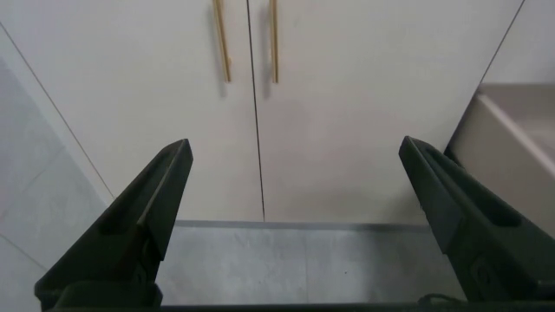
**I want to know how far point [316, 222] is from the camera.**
79.5 centimeters.

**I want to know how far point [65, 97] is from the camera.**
53.4 centimeters.

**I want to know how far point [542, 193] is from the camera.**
40.1 centimeters.

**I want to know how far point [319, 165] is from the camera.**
63.9 centimeters.

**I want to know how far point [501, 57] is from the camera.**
46.0 centimeters.

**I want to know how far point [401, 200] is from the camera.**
72.3 centimeters.

